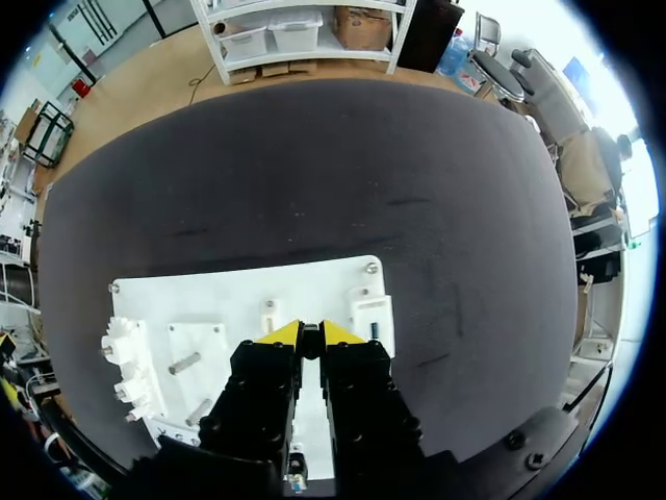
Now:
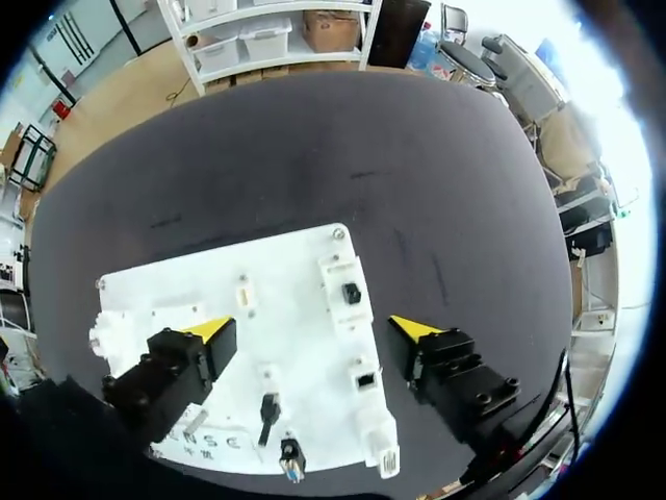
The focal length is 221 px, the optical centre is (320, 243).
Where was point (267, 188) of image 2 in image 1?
[300, 208]
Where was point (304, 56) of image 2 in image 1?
[333, 52]
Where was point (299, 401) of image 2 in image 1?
[311, 420]
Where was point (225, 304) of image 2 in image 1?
[249, 329]
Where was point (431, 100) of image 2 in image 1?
[469, 122]
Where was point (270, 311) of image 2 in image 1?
hidden
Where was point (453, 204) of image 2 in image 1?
[481, 239]
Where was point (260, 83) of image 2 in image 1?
[290, 83]
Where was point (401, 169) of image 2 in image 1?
[436, 199]
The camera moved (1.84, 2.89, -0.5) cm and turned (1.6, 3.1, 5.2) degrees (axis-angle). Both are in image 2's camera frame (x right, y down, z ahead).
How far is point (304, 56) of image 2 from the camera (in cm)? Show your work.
In image 1: (333, 52)
Lens distortion: too large to triangulate
Depth by eye ≈ 93.8 cm
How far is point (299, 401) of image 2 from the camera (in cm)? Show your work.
In image 1: (311, 420)
Lens distortion: too large to triangulate
Depth by eye ≈ 15.6 cm
